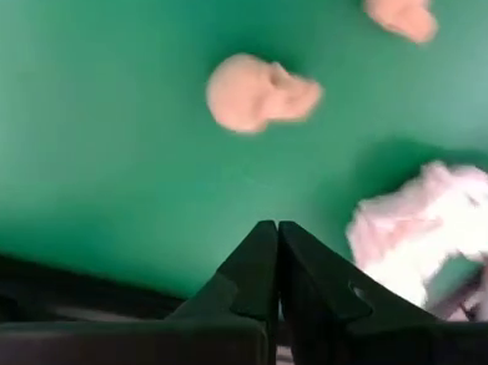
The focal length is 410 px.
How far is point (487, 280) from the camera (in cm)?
22.6
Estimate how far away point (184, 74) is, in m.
0.116
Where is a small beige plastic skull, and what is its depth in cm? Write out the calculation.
Pixel: (256, 94)
Endpoints: (242, 132), (277, 63)
Size in the image = sqrt((277 - 242)^2 + (132 - 63)^2) = 77 px
Real size ≈ 2.4 cm
Depth = focal length * real size / size in the image = 410 * 2.4 / 77 = 12.8 cm
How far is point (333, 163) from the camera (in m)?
0.148
